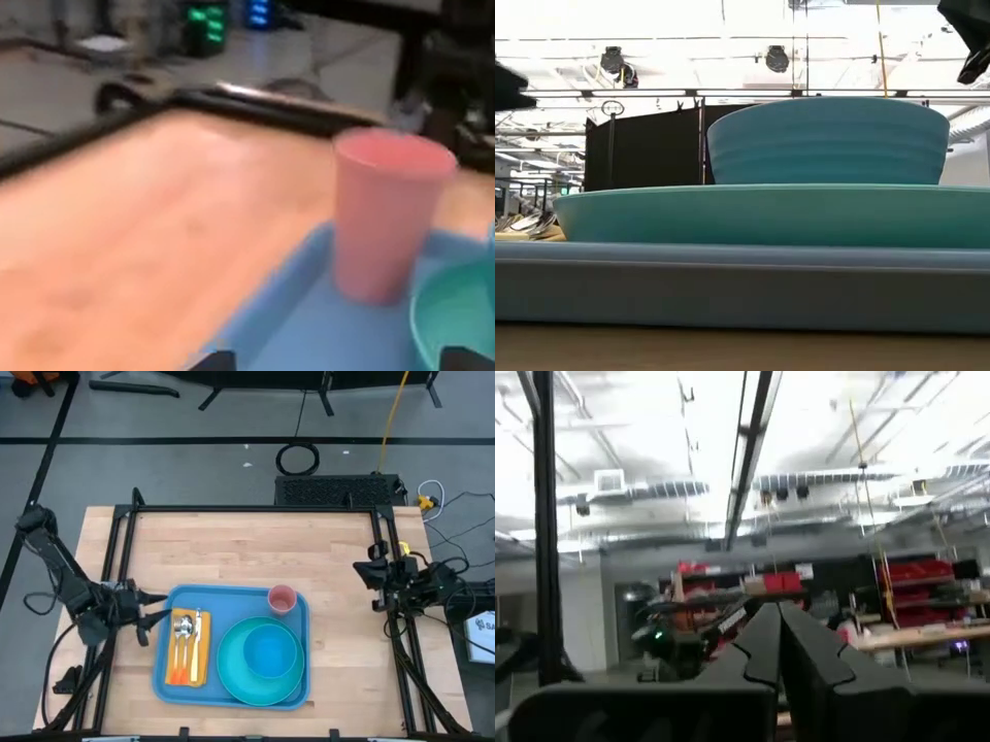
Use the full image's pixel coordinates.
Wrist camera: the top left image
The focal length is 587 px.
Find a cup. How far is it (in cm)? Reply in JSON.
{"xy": [389, 214], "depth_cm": 39.5}
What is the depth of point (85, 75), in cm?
427.3
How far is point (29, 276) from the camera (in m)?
0.436
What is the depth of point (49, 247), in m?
0.476
